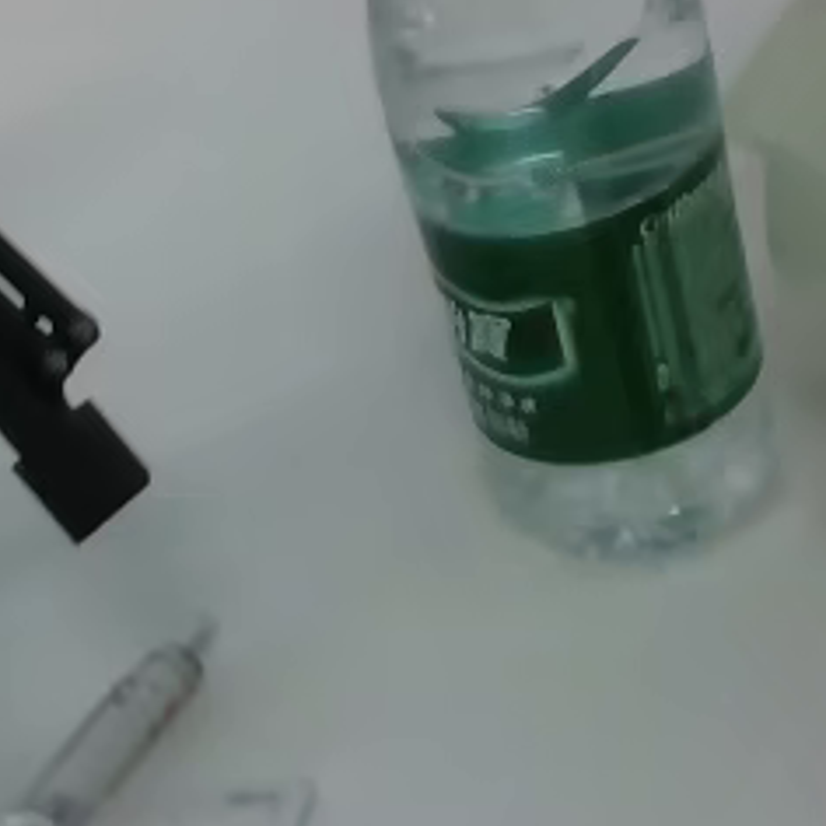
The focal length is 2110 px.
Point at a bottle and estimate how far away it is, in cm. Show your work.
Position in the image: (575, 281)
Edge pixels: (395, 143), (714, 80)
Size in the image = sqrt((714 - 395)^2 + (143 - 80)^2) = 325 px
True size: about 5.8 cm
Depth = focal length * true size / size in the image = 2110 * 5.8 / 325 = 37.7 cm
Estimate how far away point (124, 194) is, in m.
0.63
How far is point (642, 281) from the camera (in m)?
0.39
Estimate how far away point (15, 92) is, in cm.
71.3
